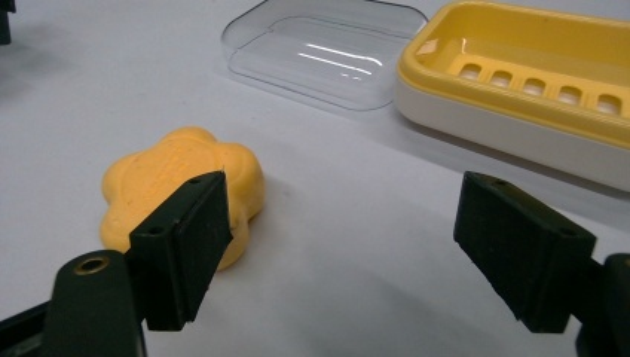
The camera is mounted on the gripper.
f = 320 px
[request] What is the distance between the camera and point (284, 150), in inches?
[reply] Roughly 6.9 inches from the viewpoint.
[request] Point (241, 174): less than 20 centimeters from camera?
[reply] yes
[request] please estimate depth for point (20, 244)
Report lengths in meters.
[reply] Maybe 0.149 meters.
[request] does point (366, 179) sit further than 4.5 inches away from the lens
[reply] yes
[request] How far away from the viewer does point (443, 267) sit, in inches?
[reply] 5.0 inches.
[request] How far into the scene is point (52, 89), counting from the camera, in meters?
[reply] Roughly 0.234 meters from the viewpoint.
